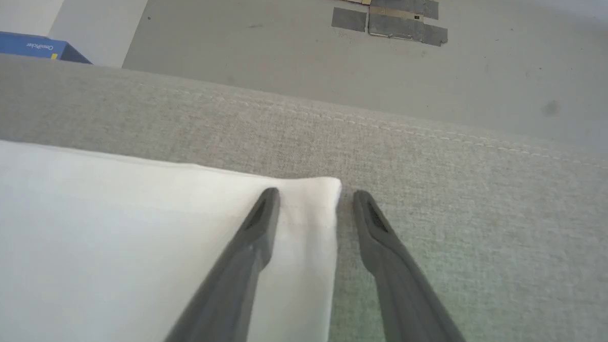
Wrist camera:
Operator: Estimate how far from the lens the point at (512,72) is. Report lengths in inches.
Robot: Approximately 21.3 inches
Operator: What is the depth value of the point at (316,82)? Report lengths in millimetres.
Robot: Approximately 524 millimetres
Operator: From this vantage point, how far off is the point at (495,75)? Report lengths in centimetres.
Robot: Approximately 53.9 centimetres
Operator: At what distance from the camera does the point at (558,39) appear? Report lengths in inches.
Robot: Approximately 22.2 inches
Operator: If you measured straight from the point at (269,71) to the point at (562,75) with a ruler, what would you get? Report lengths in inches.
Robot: Approximately 26.4 inches
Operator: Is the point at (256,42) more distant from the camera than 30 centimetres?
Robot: Yes
